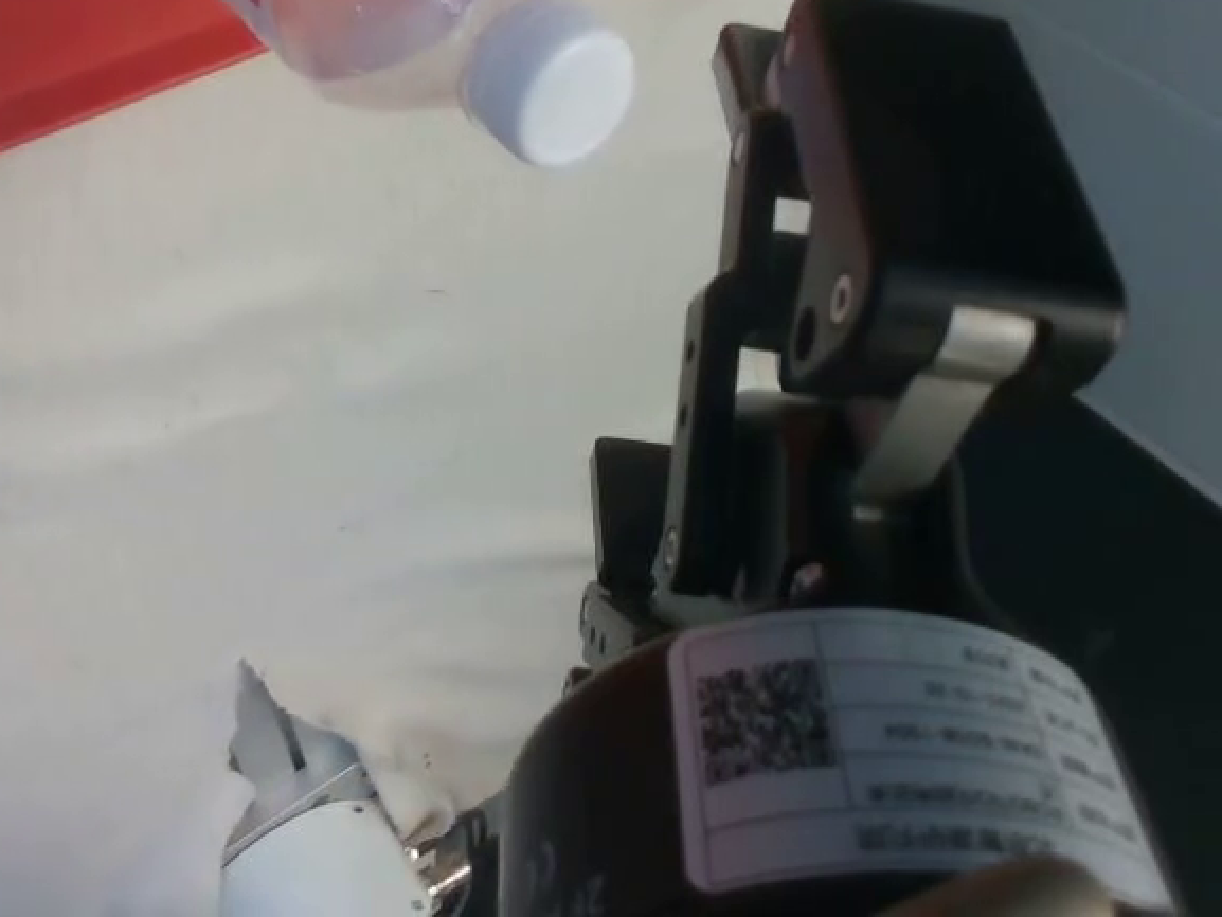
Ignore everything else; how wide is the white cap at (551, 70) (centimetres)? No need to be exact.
Around 3 cm, I'd say.
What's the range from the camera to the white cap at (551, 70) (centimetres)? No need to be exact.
25 cm, roughly.
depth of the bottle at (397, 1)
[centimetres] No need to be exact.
Maybe 26 cm.
